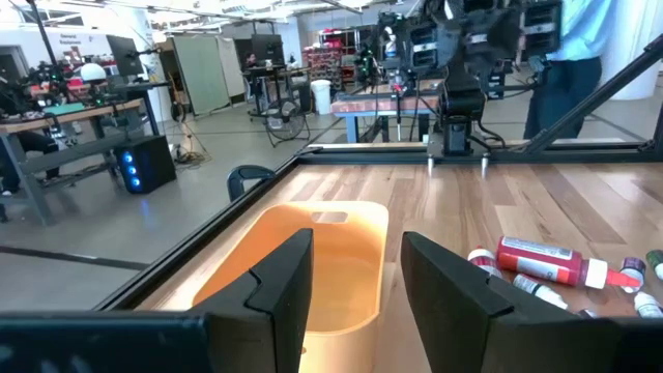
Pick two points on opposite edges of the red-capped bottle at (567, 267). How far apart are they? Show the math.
Actual span: about 3.4 cm
Edge pixels: (564, 282), (572, 250)
Apparent span = sqrt((572 - 564)^2 + (282 - 250)^2) = 33 px
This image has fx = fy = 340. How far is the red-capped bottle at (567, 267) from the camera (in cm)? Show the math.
Depth = focal length * actual span / apparent span = 340 * 3.4 / 33 = 35.0 cm
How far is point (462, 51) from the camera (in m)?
0.454
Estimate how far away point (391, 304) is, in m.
0.348
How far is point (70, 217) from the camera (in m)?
2.943
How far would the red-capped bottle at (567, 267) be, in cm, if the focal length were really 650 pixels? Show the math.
Depth = focal length * actual span / apparent span = 650 * 3.4 / 33 = 67.0 cm
